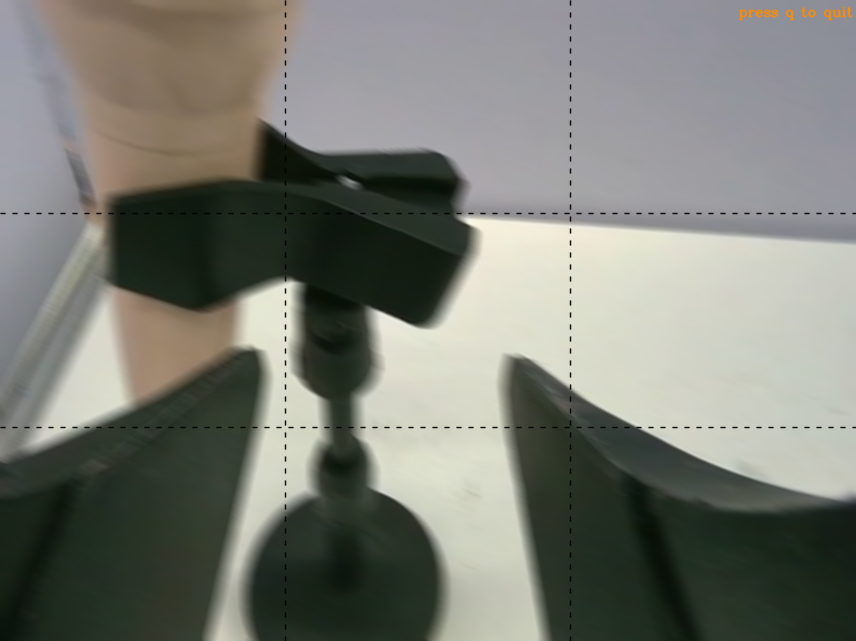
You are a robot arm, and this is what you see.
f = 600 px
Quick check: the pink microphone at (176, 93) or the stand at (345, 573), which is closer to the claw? The pink microphone
